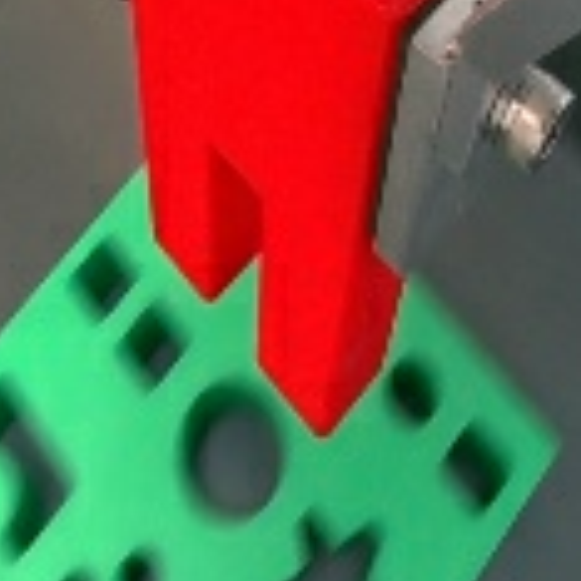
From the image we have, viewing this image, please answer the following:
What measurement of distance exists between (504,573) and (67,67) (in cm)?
34.5

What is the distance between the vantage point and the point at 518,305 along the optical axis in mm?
453

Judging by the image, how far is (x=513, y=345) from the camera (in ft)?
1.467

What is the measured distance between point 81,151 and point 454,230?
0.231 m

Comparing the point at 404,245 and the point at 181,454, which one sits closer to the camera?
the point at 404,245

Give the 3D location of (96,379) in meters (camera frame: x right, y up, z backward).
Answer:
(-0.098, -0.034, -0.390)

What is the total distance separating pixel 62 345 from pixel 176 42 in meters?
0.269

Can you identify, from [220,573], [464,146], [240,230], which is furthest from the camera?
[220,573]

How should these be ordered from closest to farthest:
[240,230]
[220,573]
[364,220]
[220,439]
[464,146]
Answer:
[464,146] < [364,220] < [240,230] < [220,573] < [220,439]

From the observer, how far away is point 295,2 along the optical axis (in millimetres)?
117

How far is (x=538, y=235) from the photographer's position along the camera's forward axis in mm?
463

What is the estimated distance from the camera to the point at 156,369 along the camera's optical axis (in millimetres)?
437

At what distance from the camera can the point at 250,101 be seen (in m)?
0.140

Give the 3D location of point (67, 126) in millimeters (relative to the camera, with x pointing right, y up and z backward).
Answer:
(-142, 78, -481)

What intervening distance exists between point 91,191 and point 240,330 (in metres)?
0.136

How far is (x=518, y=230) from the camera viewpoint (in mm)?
464

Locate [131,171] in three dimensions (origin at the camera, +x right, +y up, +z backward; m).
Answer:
(-0.099, 0.056, -0.473)

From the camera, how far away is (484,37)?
0.334 ft

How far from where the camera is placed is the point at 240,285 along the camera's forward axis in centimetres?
40.2

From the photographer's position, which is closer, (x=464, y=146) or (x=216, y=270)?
(x=464, y=146)

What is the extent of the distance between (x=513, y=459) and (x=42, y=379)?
234mm

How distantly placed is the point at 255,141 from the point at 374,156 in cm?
2.9
